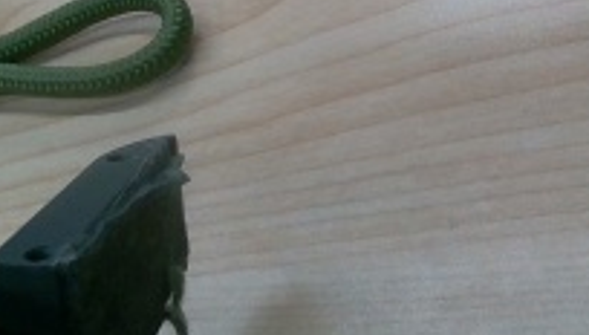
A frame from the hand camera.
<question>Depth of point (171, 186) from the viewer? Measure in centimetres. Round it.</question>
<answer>9 cm.</answer>
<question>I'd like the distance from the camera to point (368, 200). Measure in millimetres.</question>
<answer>119 mm.</answer>
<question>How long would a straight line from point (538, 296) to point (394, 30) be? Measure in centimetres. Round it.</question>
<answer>7 cm.</answer>
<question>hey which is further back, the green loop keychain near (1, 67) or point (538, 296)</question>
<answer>The green loop keychain near (1, 67).</answer>
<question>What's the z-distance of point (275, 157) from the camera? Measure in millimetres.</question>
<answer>131 mm.</answer>
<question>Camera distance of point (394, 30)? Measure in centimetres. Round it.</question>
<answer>14 cm.</answer>
